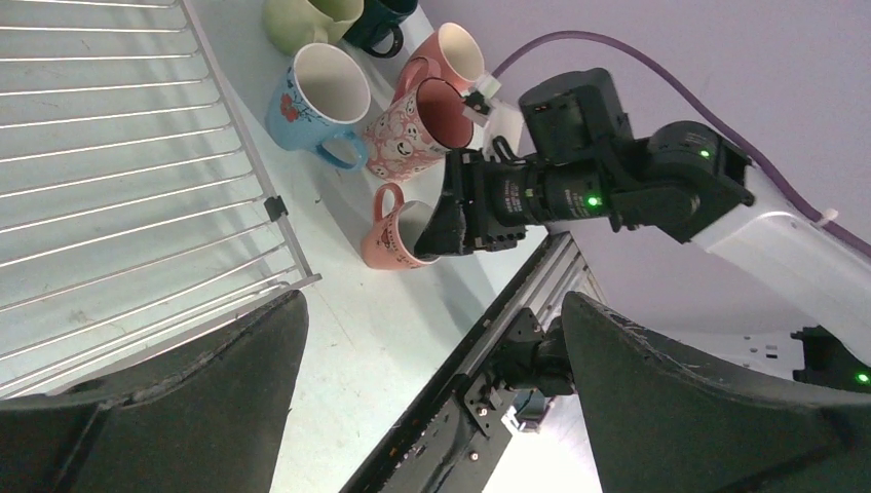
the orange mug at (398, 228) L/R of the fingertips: left
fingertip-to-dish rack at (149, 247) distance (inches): 13.2
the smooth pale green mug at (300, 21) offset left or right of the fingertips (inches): 5.6 to the left
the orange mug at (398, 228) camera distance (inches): 17.7
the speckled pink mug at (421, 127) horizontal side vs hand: left
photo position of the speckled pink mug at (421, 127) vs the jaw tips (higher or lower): higher
